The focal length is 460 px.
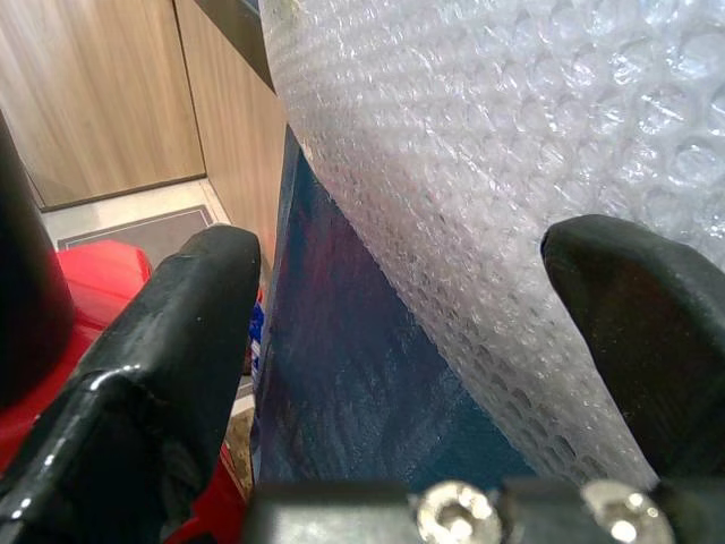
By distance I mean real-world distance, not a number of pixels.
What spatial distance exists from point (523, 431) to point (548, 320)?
0.049m

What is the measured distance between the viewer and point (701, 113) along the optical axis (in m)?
0.078

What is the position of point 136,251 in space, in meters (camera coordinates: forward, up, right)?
(0.554, 0.020, -0.275)

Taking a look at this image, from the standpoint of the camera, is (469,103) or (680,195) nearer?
(680,195)

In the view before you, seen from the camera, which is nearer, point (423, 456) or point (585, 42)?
point (585, 42)

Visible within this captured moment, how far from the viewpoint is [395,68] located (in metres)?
0.147

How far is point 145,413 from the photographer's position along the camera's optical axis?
0.057m

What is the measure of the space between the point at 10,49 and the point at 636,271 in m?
1.200

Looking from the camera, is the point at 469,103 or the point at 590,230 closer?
the point at 590,230

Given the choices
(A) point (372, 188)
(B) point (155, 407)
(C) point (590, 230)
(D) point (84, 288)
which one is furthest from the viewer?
(D) point (84, 288)

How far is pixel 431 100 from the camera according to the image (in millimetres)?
134

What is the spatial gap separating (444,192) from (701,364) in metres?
0.089

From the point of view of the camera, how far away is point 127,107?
0.975 meters

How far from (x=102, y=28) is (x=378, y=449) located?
3.342 ft

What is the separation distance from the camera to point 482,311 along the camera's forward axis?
0.142m

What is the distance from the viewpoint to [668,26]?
0.078m

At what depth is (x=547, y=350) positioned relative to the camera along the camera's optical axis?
0.121 metres

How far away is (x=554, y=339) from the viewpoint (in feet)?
0.385

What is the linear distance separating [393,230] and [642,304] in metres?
0.123

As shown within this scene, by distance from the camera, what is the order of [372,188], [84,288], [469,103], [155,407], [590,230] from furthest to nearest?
[84,288]
[372,188]
[469,103]
[590,230]
[155,407]

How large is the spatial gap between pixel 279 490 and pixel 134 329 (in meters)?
0.028

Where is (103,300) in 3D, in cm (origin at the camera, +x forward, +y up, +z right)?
(48.4, -3.6, -27.5)

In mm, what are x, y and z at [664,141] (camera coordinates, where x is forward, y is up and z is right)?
(84, 23, 56)
